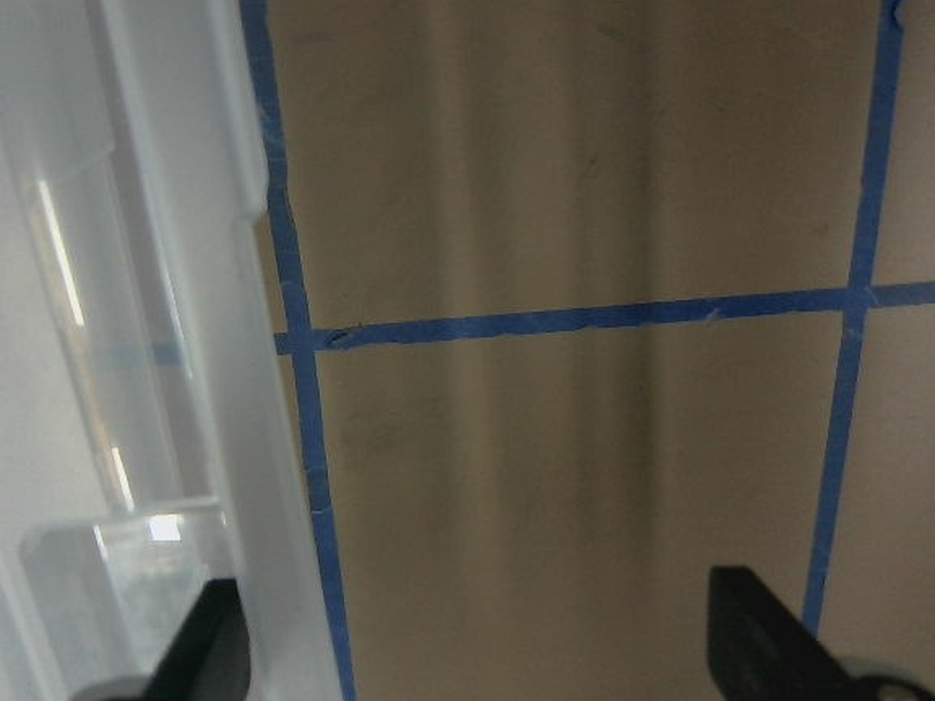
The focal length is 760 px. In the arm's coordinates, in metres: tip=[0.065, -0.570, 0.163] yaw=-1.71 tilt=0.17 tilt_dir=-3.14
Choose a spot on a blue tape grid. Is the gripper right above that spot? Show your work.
Blue tape grid: at (302, 341)
Where the gripper would land: (436, 343)
Error right in the image ≈ -0.057 m
Error up in the image ≈ 0.003 m
Image right, in the arm's axes = (cos(yaw), sin(yaw)) = (cos(-1.71), sin(-1.71)) = (-0.139, -0.990)
Image up, in the arm's axes = (-sin(yaw), cos(yaw)) = (0.990, -0.139)
Move = error right · image right + error up · image up = -0.057 · (-0.139, -0.990) + 0.003 · (0.990, -0.139) = (0.011, 0.056) m
Target = tip + move = (0.065, -0.570) + (0.011, 0.056) = (0.076, -0.514) m
Length of the move = √(0.011² + 0.056²) = 0.057 m
Lined up (within 0.02 m)? 0.057 ≥ 0.02, so no
